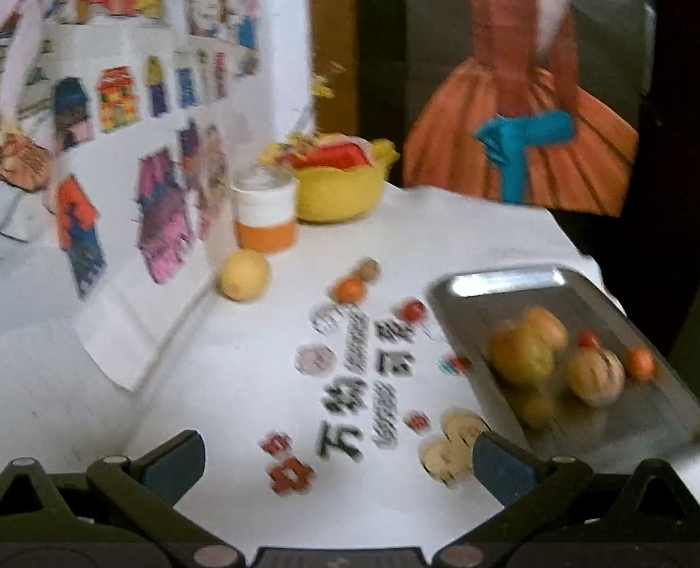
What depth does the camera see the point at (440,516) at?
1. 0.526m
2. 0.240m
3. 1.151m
2. 0.240m
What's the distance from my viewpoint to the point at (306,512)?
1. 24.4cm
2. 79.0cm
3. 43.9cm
1. 24.4cm
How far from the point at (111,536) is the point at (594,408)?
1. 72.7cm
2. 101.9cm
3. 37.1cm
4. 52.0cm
3. 37.1cm
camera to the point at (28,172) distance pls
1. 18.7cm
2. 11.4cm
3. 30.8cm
1. 18.7cm
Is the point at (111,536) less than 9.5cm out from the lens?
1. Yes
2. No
1. Yes
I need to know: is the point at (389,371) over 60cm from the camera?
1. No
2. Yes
1. No
